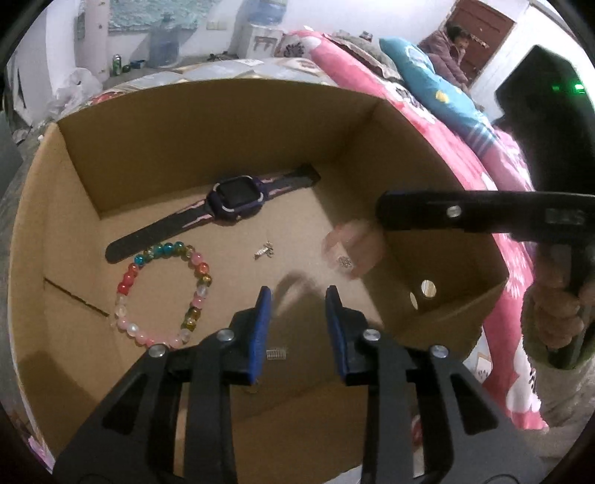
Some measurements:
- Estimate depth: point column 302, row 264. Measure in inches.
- approximately 8.0in
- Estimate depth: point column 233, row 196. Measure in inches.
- approximately 7.9in
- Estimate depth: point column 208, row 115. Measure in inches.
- approximately 5.7in
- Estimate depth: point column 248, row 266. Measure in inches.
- approximately 7.4in
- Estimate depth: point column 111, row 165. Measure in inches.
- approximately 5.1in
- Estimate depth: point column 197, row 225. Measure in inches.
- approximately 7.4in
